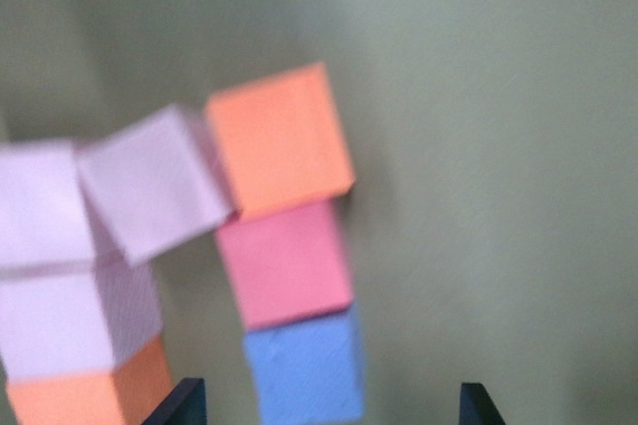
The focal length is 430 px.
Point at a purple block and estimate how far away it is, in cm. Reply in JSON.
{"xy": [152, 179], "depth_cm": 21.8}
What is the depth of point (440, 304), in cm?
29.5
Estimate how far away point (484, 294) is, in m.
0.29
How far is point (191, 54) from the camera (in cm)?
26.3
